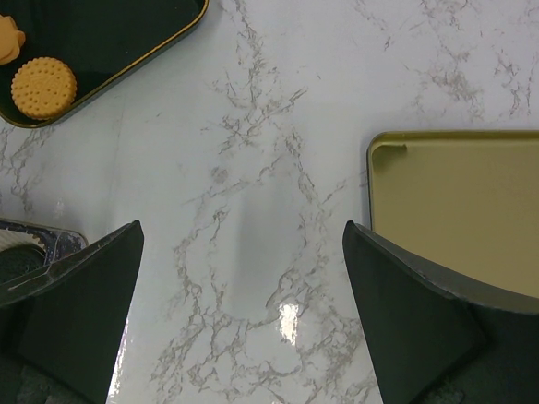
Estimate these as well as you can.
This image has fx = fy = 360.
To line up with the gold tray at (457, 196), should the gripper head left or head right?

right

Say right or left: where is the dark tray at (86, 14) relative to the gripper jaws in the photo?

left

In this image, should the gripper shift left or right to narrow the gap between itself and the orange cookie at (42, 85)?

left

